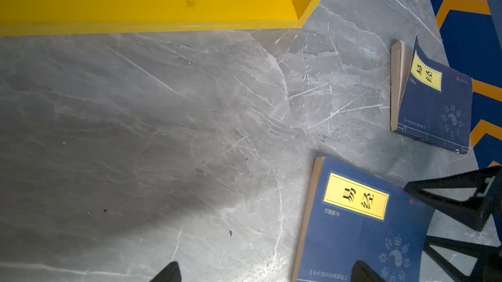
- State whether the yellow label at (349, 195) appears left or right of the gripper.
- right
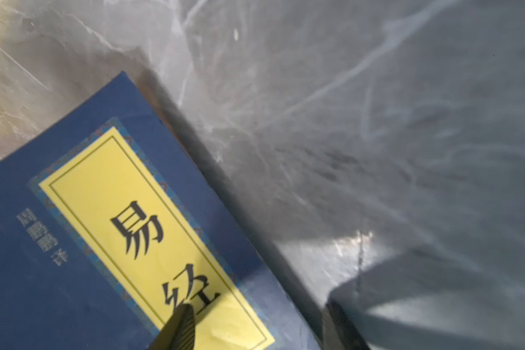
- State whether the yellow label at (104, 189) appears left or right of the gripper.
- left
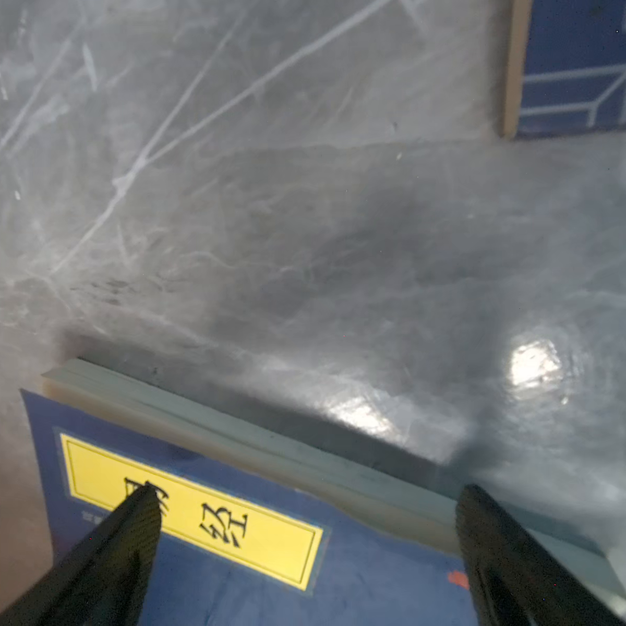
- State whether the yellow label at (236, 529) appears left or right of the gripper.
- left
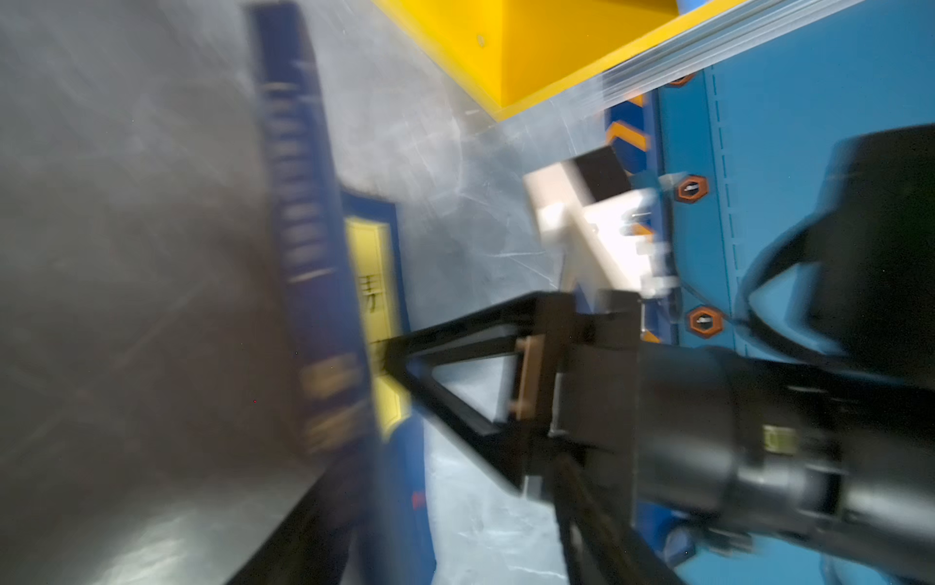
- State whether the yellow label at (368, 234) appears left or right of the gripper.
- left
